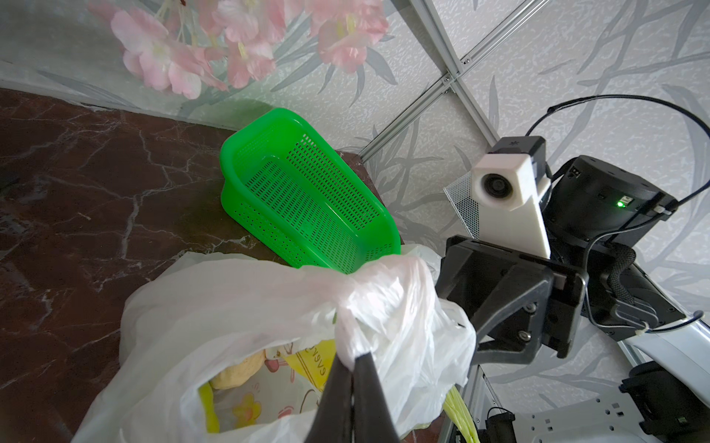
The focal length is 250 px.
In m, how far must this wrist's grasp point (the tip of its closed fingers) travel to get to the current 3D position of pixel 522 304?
0.12

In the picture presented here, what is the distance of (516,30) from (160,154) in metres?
0.89

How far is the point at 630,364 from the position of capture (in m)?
0.62

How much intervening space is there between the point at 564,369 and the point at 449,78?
0.85 meters

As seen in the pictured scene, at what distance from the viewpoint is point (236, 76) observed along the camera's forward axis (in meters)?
0.18

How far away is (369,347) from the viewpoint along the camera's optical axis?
3.37 inches

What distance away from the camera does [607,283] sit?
22.1 centimetres

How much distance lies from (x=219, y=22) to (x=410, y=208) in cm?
80.1

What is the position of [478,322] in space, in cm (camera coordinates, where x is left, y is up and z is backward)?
(-7.6, -5.8, -15.1)

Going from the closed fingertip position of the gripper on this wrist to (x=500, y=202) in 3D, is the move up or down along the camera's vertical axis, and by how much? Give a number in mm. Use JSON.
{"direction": "up", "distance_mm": 62}

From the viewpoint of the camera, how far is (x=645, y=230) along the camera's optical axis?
8.17 inches

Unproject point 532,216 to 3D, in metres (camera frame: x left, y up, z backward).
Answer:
(-0.125, 0.002, -0.174)

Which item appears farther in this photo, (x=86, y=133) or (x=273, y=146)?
(x=273, y=146)

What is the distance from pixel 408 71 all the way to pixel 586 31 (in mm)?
431

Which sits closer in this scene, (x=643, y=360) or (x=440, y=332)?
(x=440, y=332)

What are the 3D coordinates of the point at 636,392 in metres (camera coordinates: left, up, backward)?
(-0.413, -0.237, -0.362)

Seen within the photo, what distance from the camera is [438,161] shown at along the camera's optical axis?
82.4 cm

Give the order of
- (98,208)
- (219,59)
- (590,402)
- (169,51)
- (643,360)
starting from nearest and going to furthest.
(169,51) → (219,59) → (98,208) → (590,402) → (643,360)

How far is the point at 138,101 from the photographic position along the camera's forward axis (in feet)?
1.27

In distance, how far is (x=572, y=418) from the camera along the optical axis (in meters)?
0.40

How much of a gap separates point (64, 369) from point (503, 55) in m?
1.00

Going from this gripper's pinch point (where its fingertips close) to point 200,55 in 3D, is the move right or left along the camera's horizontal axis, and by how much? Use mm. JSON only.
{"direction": "left", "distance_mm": 98}

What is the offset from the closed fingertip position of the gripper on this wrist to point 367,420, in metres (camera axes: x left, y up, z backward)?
(-0.003, 0.004, 0.034)

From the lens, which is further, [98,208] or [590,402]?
[590,402]

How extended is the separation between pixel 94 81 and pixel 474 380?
1.03 meters

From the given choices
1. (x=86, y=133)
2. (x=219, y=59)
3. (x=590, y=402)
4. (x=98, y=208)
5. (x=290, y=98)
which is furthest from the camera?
(x=290, y=98)

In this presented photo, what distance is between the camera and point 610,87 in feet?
1.96
